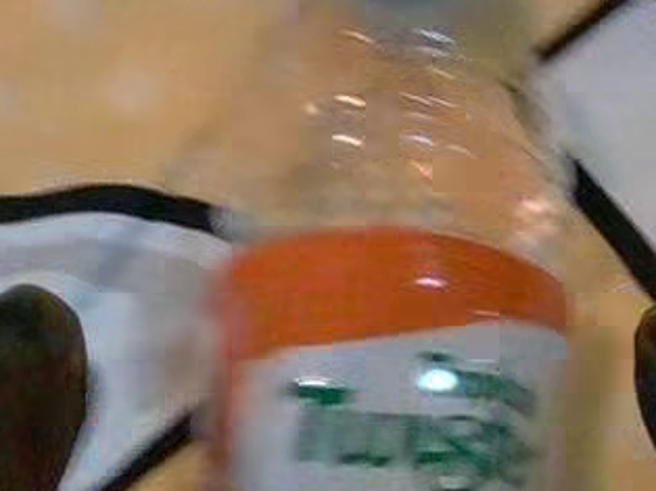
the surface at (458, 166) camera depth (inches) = 5
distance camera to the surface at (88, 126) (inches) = 7
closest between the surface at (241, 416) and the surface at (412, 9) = surface at (241, 416)
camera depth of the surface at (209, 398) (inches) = 5
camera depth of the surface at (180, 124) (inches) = 7
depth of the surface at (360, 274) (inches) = 5
